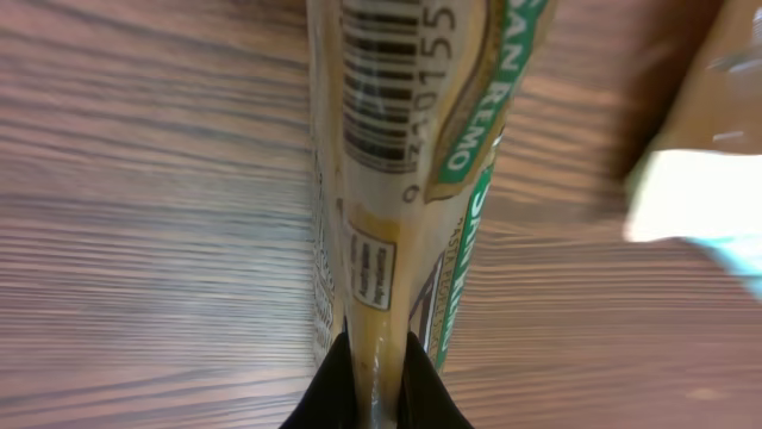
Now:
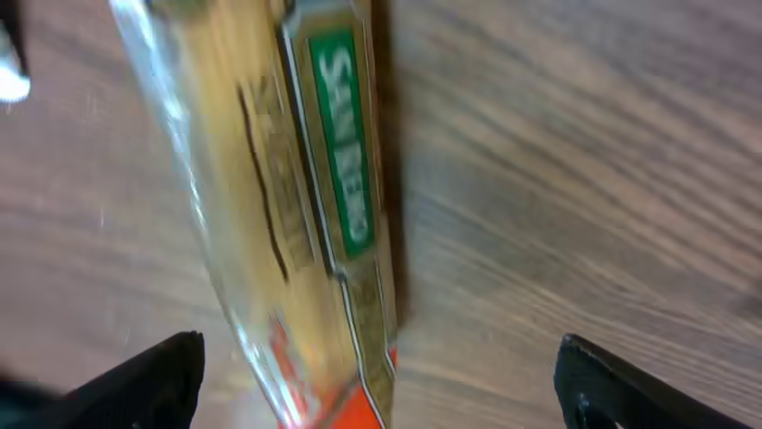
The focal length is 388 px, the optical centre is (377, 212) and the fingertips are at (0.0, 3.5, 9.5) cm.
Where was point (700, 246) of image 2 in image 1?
[536, 178]
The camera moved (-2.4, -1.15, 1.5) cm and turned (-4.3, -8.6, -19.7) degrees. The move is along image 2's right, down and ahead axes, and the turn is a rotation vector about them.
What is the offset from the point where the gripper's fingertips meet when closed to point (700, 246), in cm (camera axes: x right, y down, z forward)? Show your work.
In image 1: (536, 178)
Lens distortion: small
Corrected for the turn = (536, 178) rotated by (4.3, 8.6, 19.7) degrees = (616, 216)
Disparity in x = 616 − 700 = -84 px
Pixels from centre = 616 − 377 = 239 px
Depth = (focal length × move right − pixels from centre × move ahead) / disparity = (388 × (-2.4) − 239 × 1.5) / (-84) = (-931.2 − 358.5) / (-84) = -1289.7 / (-84) = 15.4 cm
Right of the camera ≈ 13.0 cm
Down from the camera ≈ 1.3 cm
Offset = (right, down, depth) − fingertips = (13.0, 1.3, 15.4) − (0.0, 3.5, 9.5) = (13.0, -2.2, 5.9) cm
Between the fingers? no
